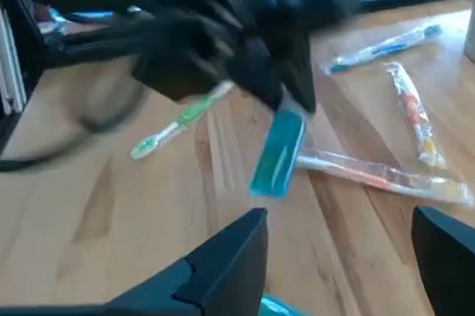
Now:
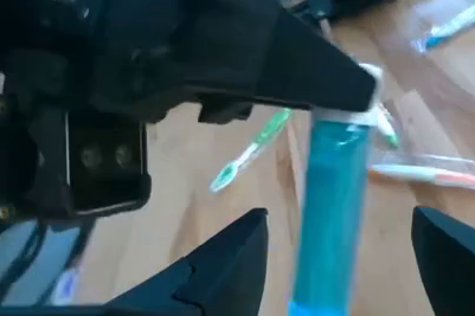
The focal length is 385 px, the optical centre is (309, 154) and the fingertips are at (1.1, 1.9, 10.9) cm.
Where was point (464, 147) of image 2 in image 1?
[349, 149]
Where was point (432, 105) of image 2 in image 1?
[330, 116]
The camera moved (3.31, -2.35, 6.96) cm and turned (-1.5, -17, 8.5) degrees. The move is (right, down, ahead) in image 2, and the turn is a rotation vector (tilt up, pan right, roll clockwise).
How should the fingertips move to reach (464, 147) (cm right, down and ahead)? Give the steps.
Match in image 1: (349, 149)
Lens distortion: small
Without the rotation = (349, 149) rotated by (1.5, 17, -8.5) degrees = (469, 123)
Shift in y = 123 − 147 = -24 px
Pixels from centre = 123 − 154 = -31 px
Depth = (focal length × move down − pixels from centre × move ahead) ÷ shift = (385 × (-2.35) − (-31) × 6.96) ÷ (-24) = (-904.75 − (-215.76)) ÷ (-24) = -688.99 ÷ (-24) = 28.7 cm
Right of the camera = (x − centre x) × depth ÷ focal length = (464 − 309) × 28.7 ÷ 385 = 11.6 cm
Down from the camera = (y − centre y) × depth ÷ focal length = (147 − 154) × 28.7 ÷ 385 = -0.5 cm
From the fingertips = (right, down, depth) − fingertips = (11.6, -0.5, 28.7) − (1.1, 1.9, 10.9) = (10.5, -2.4, 17.8) cm
If I closed now, would that point be between the fingertips? no
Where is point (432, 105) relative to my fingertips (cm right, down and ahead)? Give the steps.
Match in image 1: (330, 116)
Lens distortion: small
Without the rotation = (330, 116) rotated by (1.5, 17, -8.5) degrees = (443, 91)
Shift in y = 91 − 105 = -14 px
Pixels from centre = 91 − 154 = -63 px
Depth = (focal length × move down − pixels from centre × move ahead) ÷ shift = (385 × (-2.35) − (-63) × 6.96) ÷ (-14) = (-904.75 − (-438.48)) ÷ (-14) = -466.27 ÷ (-14) = 33.3 cm
Right of the camera = (x − centre x) × depth ÷ focal length = (432 − 309) × 33.3 ÷ 385 = 10.6 cm
Down from the camera = (y − centre y) × depth ÷ focal length = (105 − 154) × 33.3 ÷ 385 = -4.2 cm
From the fingertips = (right, down, depth) − fingertips = (10.6, -4.2, 33.3) − (1.1, 1.9, 10.9) = (9.5, -6.1, 22.4) cm
If I closed now, would that point be between the fingertips? no
